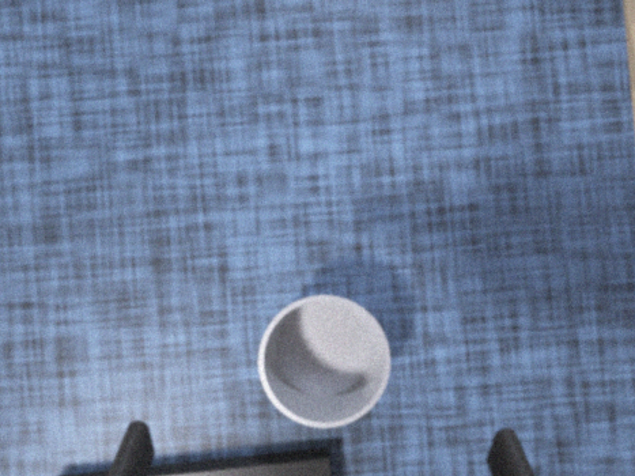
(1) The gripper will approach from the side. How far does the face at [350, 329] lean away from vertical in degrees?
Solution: 90
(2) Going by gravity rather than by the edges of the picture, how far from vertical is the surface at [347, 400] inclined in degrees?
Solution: 6
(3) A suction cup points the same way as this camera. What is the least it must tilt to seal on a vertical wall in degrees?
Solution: 86
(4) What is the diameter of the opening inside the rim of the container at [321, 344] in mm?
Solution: 48
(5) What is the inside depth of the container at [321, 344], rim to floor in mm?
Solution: 29
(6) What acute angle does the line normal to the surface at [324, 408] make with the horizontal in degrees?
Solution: 5
